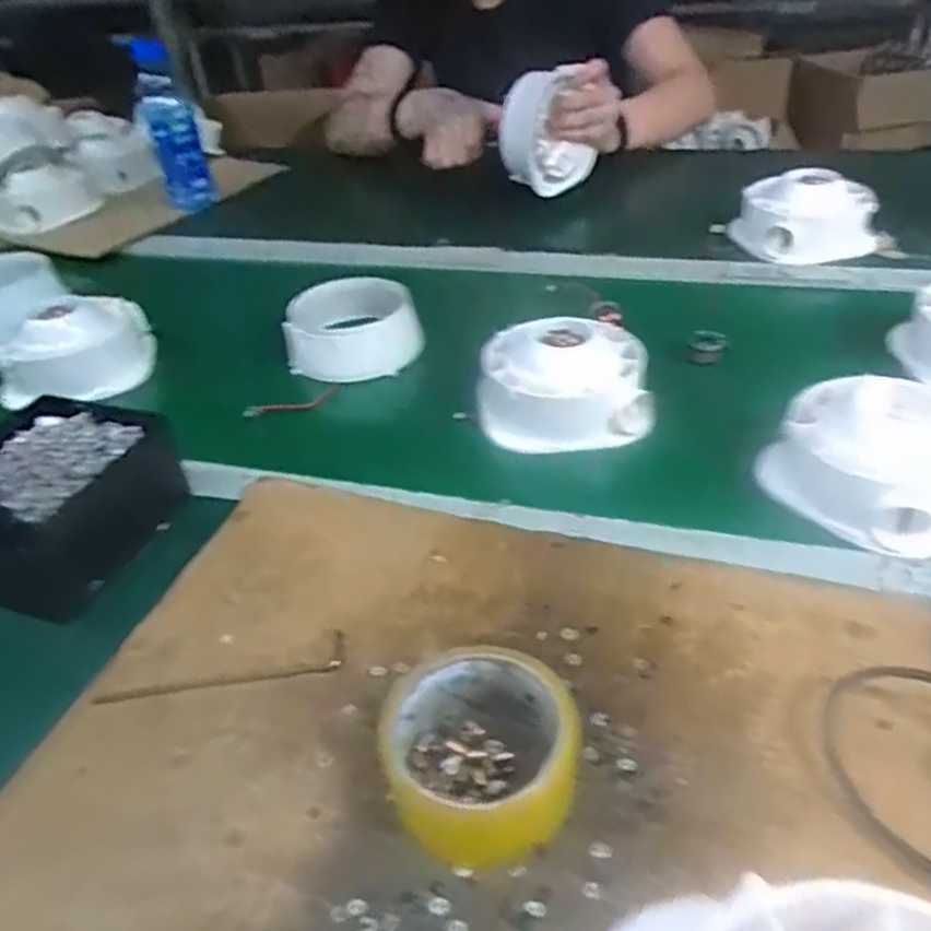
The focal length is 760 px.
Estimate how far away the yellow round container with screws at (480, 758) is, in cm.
36.7
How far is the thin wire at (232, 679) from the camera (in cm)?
43.6
